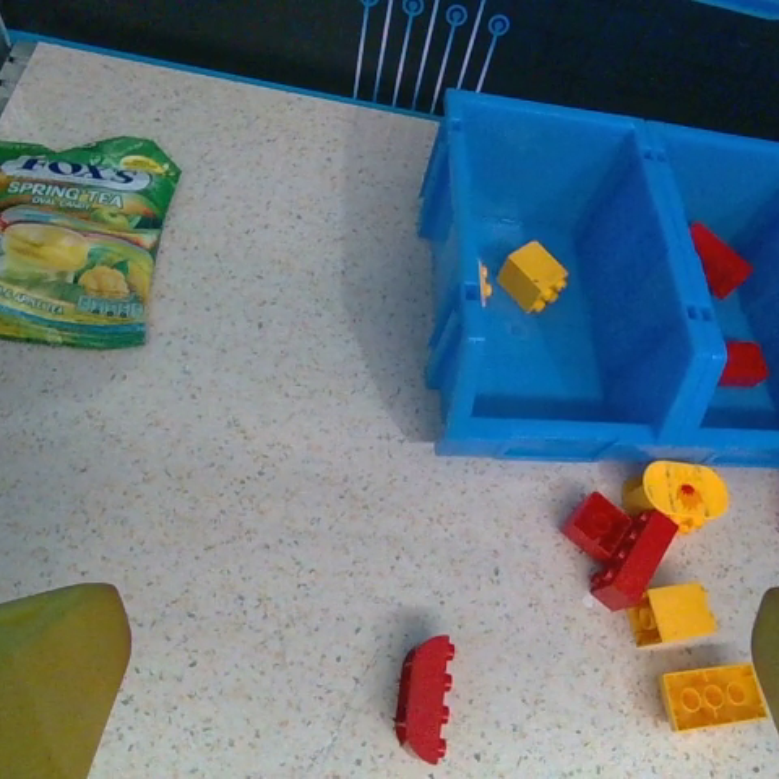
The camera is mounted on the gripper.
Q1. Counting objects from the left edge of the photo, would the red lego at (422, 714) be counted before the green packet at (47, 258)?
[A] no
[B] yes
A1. A

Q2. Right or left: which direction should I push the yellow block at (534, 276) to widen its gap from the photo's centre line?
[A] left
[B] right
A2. B

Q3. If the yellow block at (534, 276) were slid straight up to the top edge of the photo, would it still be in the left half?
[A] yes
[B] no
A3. B

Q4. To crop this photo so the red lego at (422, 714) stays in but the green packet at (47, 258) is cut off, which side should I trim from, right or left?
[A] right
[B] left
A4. B

